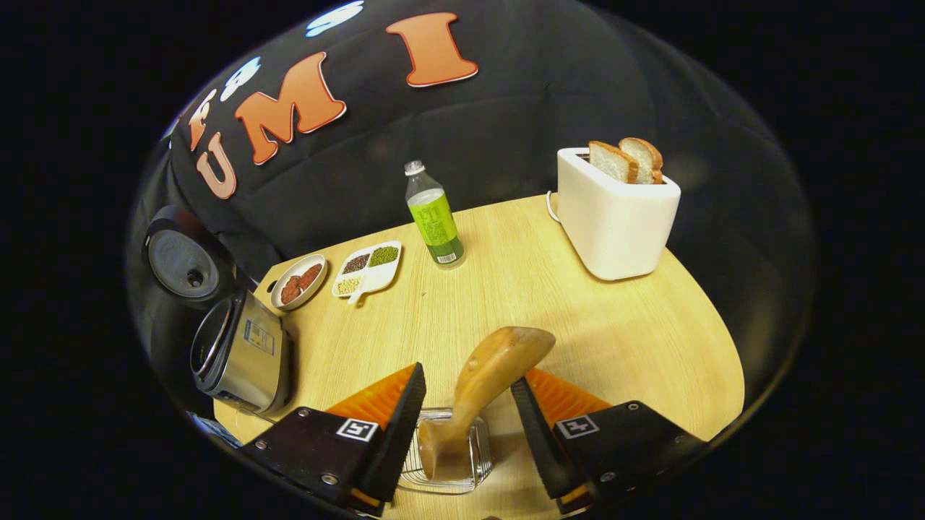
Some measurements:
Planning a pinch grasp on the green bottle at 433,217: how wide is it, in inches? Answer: Maybe 2.2 in.
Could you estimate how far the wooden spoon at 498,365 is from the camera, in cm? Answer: Looks like 11.1 cm.
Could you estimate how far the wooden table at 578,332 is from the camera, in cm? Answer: Somewhere near 24.5 cm.
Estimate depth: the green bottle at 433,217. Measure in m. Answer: 0.322 m from the camera.
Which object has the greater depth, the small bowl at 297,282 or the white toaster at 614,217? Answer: The small bowl is the farther one.
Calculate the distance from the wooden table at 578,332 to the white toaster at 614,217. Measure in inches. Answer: Approximately 6.2 in.
